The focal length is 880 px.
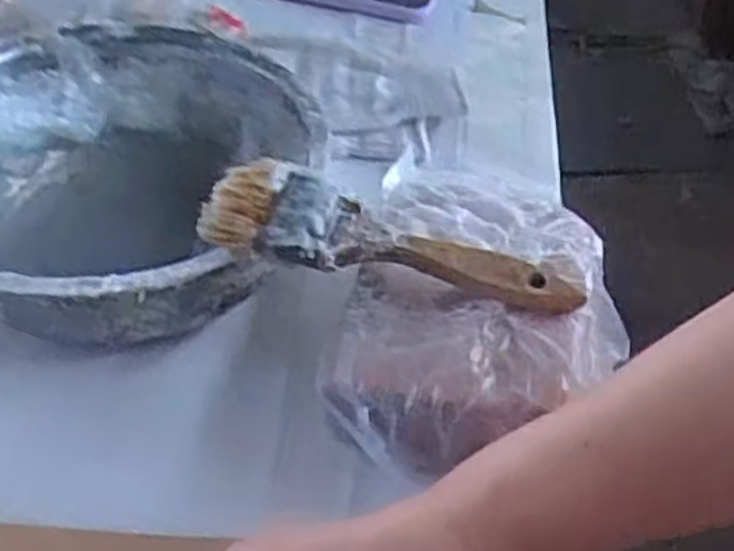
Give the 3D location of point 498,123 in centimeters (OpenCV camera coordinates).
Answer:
(9.6, -10.9, 63.3)

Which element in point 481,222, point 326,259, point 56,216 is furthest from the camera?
point 56,216

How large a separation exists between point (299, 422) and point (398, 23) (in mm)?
427

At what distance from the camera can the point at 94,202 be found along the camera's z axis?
0.56m

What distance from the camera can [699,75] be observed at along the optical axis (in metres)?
1.91

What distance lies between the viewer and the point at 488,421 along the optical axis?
1.240 feet

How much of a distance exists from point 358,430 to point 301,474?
3.4cm

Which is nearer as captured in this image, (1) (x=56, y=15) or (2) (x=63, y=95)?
(2) (x=63, y=95)

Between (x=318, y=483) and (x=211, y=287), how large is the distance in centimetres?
11.0

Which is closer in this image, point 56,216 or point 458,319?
point 458,319

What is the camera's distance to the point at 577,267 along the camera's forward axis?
0.43 metres

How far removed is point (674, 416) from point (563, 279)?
4.54 inches

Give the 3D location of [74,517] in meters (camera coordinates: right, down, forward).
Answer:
(-0.132, 0.112, 0.417)

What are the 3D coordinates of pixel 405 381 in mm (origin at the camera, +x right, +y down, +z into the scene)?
(18, 47, 389)

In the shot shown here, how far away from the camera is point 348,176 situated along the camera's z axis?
0.60 metres

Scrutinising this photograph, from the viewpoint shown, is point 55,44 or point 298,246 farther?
point 55,44

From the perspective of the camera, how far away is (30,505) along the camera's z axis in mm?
418

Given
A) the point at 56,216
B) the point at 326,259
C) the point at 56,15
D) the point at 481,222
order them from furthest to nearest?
1. the point at 56,15
2. the point at 56,216
3. the point at 481,222
4. the point at 326,259

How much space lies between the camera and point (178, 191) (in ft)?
1.89

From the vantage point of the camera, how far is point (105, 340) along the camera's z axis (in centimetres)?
44.7

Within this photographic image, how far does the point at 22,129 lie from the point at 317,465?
0.28 meters

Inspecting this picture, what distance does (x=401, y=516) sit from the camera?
0.989 ft

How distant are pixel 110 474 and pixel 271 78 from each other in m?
0.25
